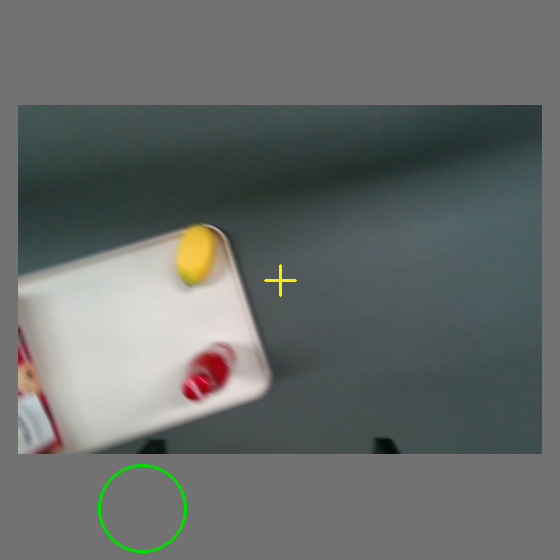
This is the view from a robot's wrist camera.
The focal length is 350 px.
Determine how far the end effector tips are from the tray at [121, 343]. 430 mm.
